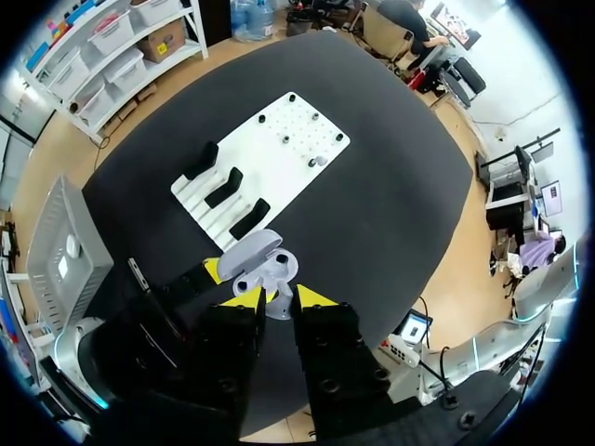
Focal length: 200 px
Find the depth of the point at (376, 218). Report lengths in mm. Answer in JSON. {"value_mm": 329}
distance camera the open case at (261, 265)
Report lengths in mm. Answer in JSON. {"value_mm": 118}
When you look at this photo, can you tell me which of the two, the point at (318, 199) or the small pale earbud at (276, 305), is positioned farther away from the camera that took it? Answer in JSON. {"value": "point at (318, 199)"}
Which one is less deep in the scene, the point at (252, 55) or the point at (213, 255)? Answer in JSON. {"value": "point at (213, 255)"}
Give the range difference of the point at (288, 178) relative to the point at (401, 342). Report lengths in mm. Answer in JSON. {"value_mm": -76}
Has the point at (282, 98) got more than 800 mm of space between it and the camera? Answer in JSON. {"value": false}
